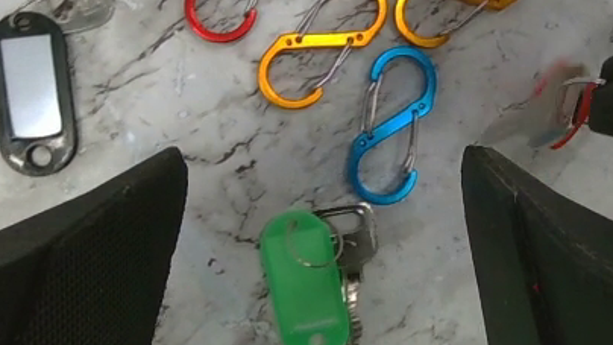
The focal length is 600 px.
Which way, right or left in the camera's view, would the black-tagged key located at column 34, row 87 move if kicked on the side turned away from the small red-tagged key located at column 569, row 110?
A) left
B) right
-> B)
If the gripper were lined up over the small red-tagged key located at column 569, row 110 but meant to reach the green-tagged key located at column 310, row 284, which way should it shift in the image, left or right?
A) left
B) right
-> A)
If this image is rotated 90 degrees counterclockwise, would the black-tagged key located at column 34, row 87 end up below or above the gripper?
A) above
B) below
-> B)
